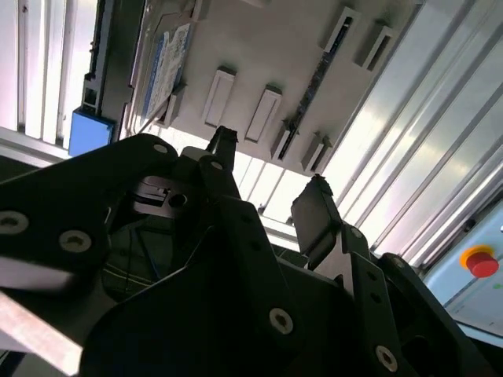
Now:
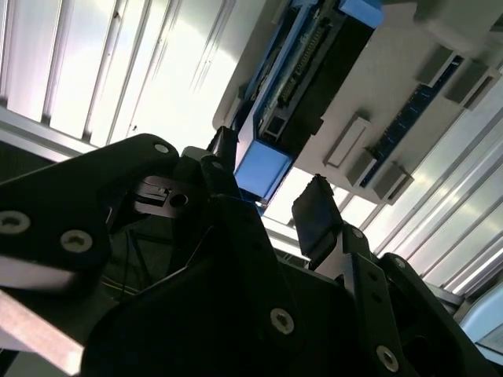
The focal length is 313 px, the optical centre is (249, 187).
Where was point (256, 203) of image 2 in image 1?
hidden
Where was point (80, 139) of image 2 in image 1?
[16, 134]
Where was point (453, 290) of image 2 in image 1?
[411, 260]
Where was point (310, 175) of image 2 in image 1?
[237, 152]
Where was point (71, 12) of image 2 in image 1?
out of view
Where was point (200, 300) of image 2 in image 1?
on the gripper
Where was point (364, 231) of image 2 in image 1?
hidden
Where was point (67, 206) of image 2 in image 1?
on the gripper
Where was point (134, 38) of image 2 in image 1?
[42, 32]
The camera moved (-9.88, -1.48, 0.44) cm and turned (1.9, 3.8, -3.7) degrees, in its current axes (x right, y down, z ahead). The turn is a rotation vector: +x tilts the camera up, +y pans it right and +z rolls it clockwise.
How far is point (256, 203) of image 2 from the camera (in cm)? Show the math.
Same point in image 1: hidden, so can't triangulate
Depth ≈ 16.5 cm
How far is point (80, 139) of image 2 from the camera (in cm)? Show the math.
Same point in image 1: (16, 134)
Lens distortion: small
With the camera's turn undone = (16, 134) rotated by (-1.9, -3.8, 3.7) degrees = (-13, 126)
Shift in x = -13 - 80 = -93 px
Pixels from centre = -13 - 249 = -262 px
Depth = (focal length × move right - pixels from centre × move ahead) / shift = (313 × (-9.88) - (-262) × 0.44) / (-93) = (-3092.44 - (-115.28)) / (-93) = -2977.16 / (-93) = 32.0 cm
